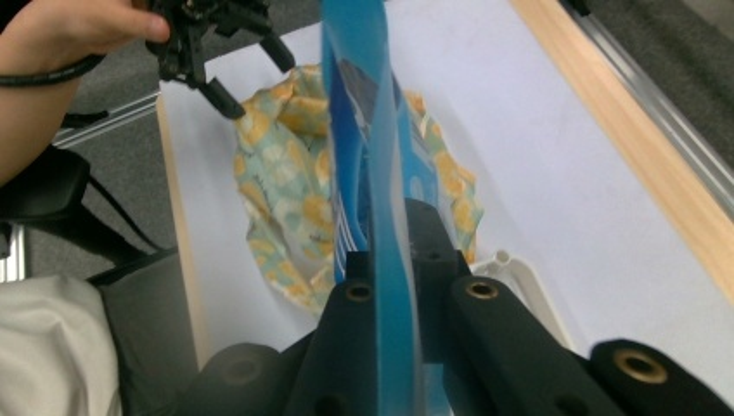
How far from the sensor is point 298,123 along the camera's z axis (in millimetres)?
426

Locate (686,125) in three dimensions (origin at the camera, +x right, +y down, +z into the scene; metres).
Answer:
(0.960, -0.245, 1.120)

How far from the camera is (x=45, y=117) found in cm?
39.2

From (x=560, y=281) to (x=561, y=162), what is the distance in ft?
0.45

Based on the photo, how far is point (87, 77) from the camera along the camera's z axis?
57.77 inches

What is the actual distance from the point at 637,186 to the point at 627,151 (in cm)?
4.6

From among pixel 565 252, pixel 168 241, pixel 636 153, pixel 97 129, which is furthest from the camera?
pixel 97 129

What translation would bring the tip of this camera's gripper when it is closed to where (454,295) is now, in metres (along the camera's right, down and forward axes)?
(0.008, 0.010, -0.041)

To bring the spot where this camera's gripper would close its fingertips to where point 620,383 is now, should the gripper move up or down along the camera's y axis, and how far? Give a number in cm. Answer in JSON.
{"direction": "down", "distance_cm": 1.8}

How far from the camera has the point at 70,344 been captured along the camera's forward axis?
46.3 cm

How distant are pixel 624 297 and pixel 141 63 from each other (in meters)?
1.70

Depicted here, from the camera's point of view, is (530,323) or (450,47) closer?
(530,323)

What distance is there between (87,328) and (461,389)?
567 millimetres

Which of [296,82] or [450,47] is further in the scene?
[450,47]

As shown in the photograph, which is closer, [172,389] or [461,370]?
[461,370]

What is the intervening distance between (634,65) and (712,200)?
1.06 meters

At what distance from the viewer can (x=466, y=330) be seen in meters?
0.06

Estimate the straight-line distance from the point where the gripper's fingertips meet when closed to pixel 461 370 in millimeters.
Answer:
50

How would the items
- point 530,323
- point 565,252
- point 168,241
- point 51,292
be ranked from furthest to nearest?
point 168,241 → point 51,292 → point 565,252 → point 530,323

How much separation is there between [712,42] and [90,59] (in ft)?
5.46

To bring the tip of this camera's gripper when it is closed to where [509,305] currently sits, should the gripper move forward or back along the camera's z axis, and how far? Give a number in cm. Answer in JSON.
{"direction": "back", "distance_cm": 4.5}

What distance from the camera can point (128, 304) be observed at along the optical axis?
0.52 m

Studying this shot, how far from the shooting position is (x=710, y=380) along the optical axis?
1.109 feet

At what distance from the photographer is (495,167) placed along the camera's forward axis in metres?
0.44

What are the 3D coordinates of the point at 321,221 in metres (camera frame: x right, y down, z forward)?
(-0.041, 0.012, 0.345)

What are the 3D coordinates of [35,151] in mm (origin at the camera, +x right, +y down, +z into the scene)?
(-383, -64, 432)

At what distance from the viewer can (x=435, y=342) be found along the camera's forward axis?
0.08m
